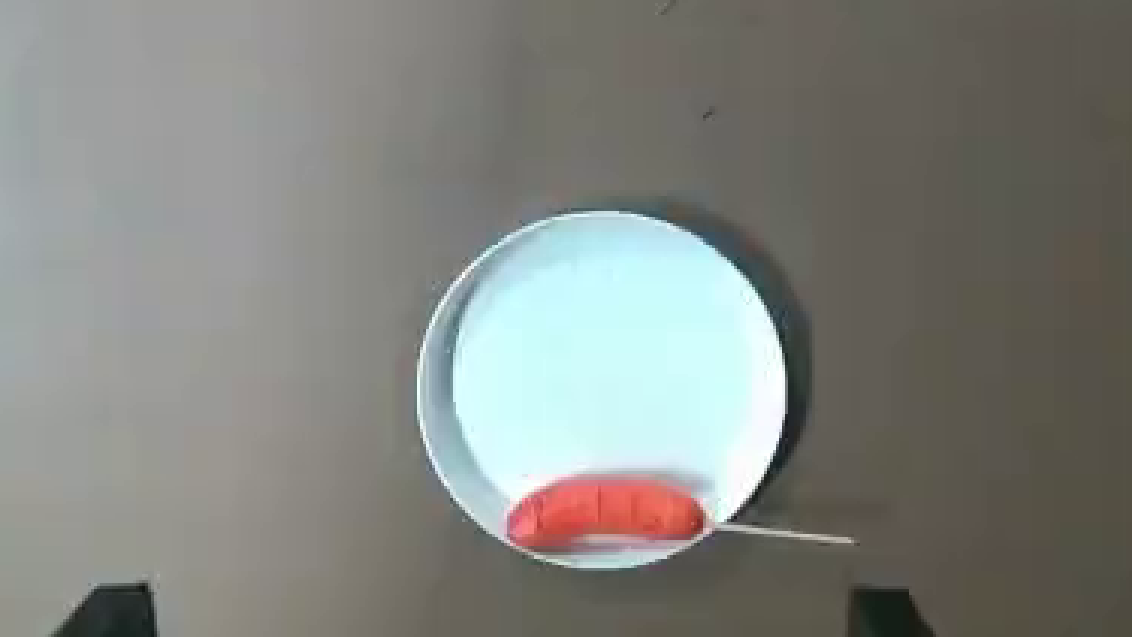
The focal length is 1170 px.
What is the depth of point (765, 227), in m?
0.590
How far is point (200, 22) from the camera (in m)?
0.578
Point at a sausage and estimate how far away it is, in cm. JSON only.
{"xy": [575, 508], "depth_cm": 58.1}
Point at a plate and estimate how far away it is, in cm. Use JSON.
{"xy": [602, 342], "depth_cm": 59.3}
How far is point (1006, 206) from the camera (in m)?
0.588
